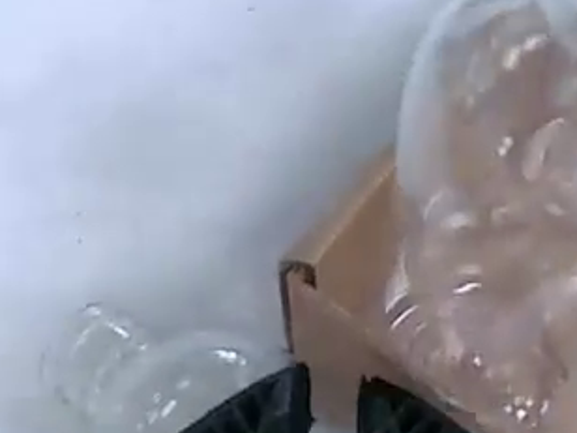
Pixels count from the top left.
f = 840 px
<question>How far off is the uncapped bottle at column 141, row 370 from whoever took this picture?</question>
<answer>~176mm</answer>
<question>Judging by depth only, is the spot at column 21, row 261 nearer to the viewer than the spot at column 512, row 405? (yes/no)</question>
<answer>no</answer>
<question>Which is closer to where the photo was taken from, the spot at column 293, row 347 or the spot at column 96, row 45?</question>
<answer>the spot at column 293, row 347</answer>
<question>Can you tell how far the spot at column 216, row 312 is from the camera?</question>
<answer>~185mm</answer>
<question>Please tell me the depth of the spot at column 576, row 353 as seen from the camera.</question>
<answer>~167mm</answer>
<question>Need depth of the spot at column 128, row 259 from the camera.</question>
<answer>~193mm</answer>
